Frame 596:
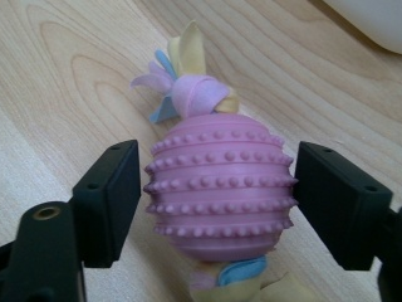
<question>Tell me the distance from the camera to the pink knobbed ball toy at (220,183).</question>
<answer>7.4 cm</answer>
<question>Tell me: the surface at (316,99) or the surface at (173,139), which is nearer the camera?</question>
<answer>The surface at (173,139)</answer>
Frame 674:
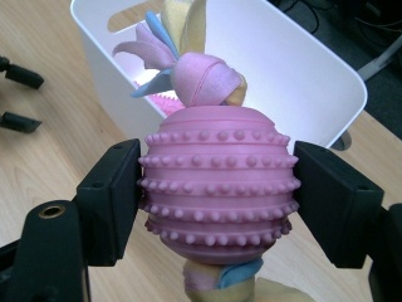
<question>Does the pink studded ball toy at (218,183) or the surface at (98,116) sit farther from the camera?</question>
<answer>The surface at (98,116)</answer>
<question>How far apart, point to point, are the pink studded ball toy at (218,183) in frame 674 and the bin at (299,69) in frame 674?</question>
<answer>27.3 cm</answer>
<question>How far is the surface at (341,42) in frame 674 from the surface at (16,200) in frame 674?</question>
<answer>176.7 cm</answer>
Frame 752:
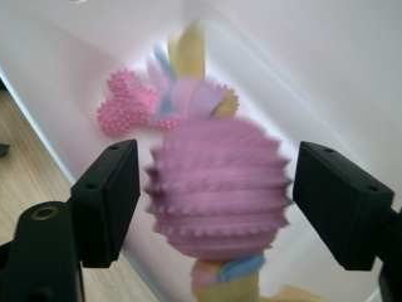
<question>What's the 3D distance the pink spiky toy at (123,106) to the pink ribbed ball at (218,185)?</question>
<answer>17.7 cm</answer>
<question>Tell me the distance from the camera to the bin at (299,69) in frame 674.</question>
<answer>30.7 cm</answer>
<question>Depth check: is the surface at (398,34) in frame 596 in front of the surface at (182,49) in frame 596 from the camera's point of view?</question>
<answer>No</answer>
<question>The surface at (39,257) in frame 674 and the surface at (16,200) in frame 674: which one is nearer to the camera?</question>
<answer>The surface at (39,257) in frame 674</answer>
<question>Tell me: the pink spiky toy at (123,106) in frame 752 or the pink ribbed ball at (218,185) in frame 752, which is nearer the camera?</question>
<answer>The pink ribbed ball</answer>
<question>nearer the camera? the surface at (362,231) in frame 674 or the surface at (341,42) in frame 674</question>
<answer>The surface at (362,231) in frame 674</answer>
